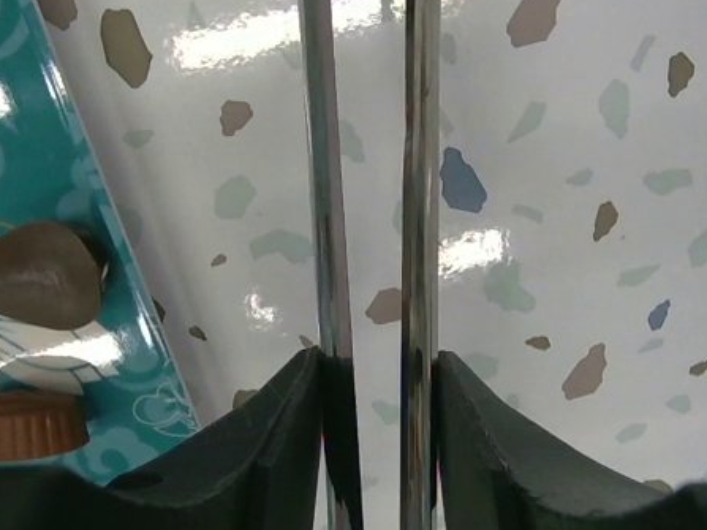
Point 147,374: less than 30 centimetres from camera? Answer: Yes.
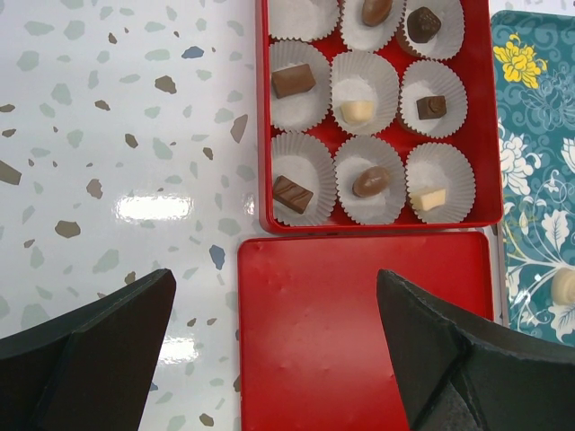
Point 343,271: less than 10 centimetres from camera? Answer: No.
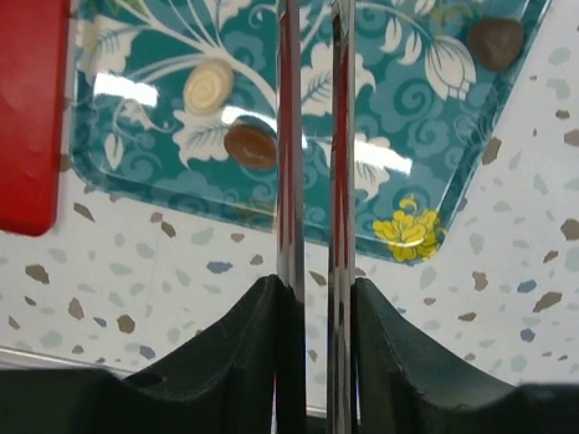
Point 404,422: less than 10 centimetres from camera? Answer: Yes.
